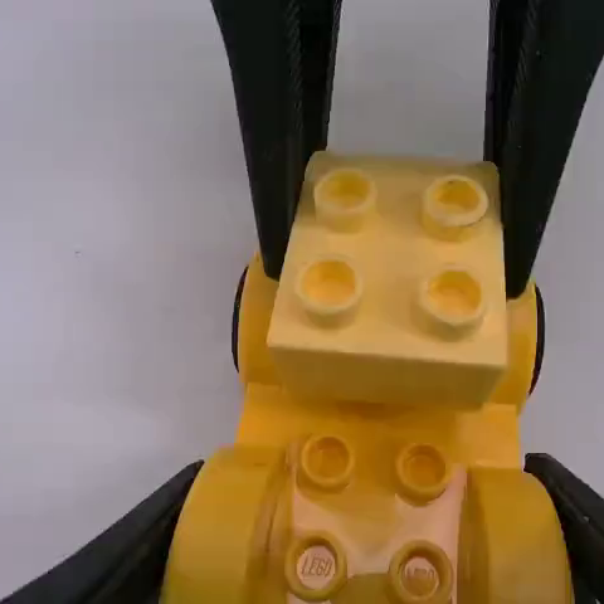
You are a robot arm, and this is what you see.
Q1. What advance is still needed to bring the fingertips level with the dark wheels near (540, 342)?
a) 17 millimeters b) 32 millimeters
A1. a) 17 millimeters

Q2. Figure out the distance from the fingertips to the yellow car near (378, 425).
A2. 13 millimeters

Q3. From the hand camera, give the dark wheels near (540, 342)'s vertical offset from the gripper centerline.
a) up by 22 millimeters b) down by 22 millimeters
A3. a) up by 22 millimeters

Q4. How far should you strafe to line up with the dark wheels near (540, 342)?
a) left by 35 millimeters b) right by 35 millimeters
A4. b) right by 35 millimeters

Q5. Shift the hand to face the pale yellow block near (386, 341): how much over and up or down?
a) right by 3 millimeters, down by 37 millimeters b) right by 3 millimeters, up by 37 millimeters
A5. b) right by 3 millimeters, up by 37 millimeters

